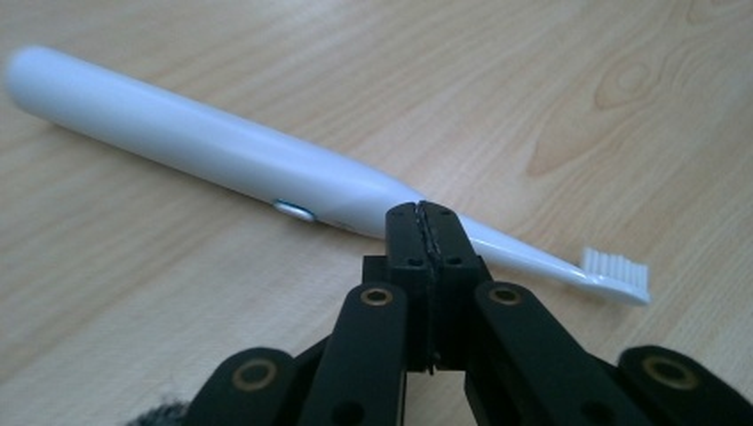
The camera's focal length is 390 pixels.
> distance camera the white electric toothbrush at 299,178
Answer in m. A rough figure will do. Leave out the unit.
0.13
